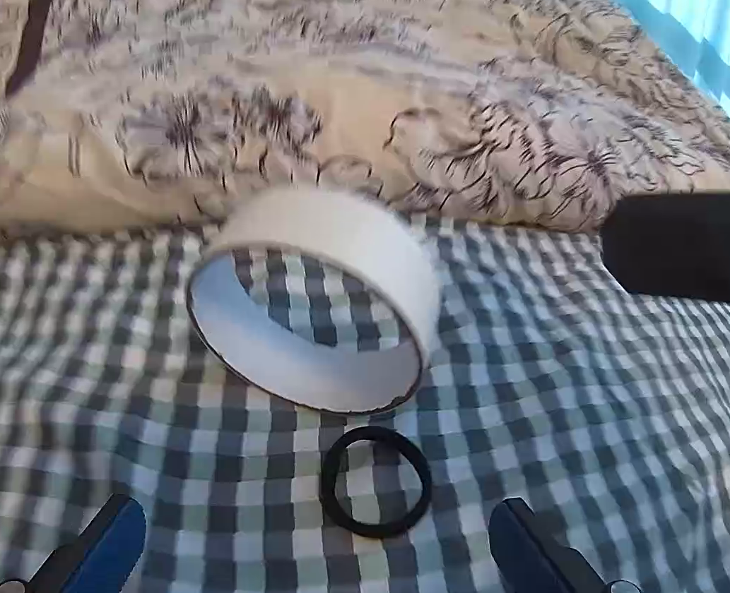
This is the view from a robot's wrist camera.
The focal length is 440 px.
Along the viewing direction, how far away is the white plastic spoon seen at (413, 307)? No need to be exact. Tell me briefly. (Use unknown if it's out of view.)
unknown
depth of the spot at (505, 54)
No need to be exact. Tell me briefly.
Maybe 37 cm.
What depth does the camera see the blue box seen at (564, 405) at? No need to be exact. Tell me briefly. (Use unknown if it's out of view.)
unknown
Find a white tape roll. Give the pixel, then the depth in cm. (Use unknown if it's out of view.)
(333, 234), 11 cm
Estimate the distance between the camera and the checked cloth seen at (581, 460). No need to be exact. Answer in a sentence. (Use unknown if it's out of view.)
The camera is 15 cm from the checked cloth seen at (581, 460).
